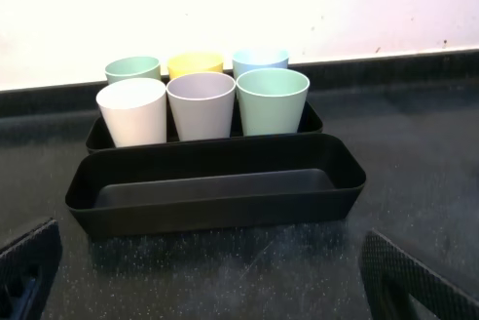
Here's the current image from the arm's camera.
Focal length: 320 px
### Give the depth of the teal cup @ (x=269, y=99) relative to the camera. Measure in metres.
0.311 metres

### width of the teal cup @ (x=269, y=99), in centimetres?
6.7 centimetres

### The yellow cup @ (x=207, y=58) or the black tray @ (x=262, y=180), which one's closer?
The black tray

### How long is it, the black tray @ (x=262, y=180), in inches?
10.4 inches

